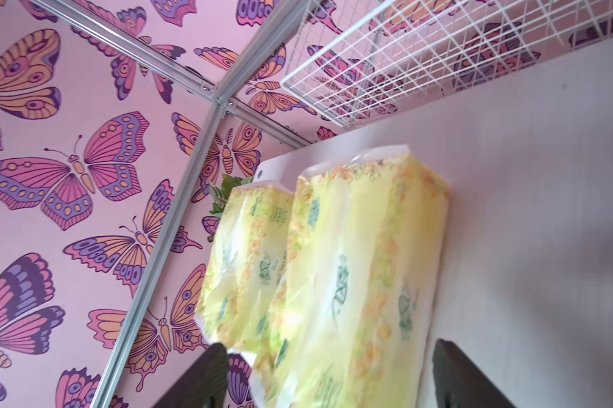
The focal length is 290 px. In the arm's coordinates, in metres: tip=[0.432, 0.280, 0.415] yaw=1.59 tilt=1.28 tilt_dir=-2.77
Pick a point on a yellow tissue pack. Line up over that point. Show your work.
Yellow tissue pack: pixel (354, 290)
Where the gripper would land: (367, 365)
Offset right in the picture ≈ -0.003 m
Offset up in the picture ≈ 0.026 m
Picture right, in the arm's axes = (cos(yaw), sin(yaw)) = (cos(1.59), sin(1.59)) = (-0.019, 1.000)
Picture up, in the arm's axes = (-sin(yaw), cos(yaw)) = (-1.000, -0.019)
Move = offset right × picture right + offset up × picture up = -0.003 × (-0.019, 1.000) + 0.026 × (-1.000, -0.019) = (-0.026, -0.003) m
Goal = tip + move = (0.432, 0.280) + (-0.026, -0.003) = (0.406, 0.277) m
Distance to move = √((-0.026)² + (-0.003)²) = 0.026 m
Lined up before the move (within 0.02 m)? 0.026 ≥ 0.02, so no
